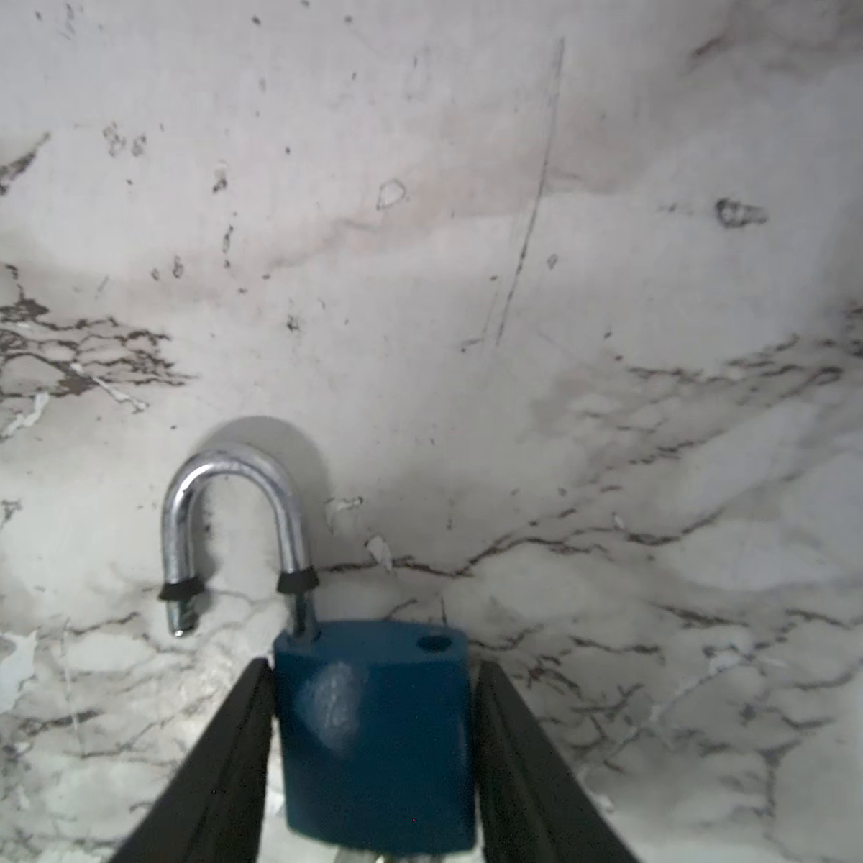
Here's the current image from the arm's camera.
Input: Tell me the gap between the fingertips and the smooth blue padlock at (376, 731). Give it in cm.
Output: 1.0
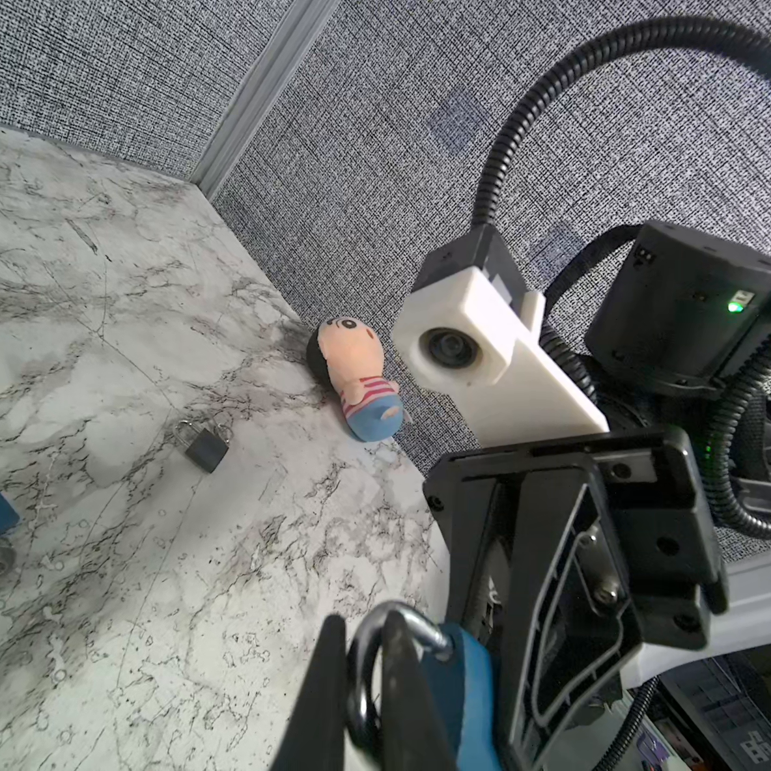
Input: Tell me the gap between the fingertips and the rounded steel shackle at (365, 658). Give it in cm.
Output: 1.6
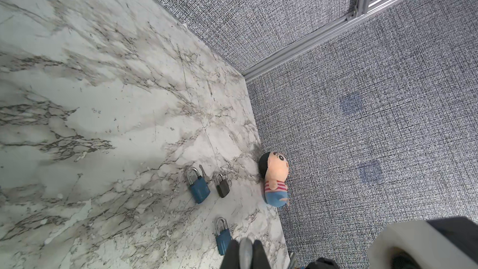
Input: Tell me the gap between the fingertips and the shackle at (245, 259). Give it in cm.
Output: 1.7
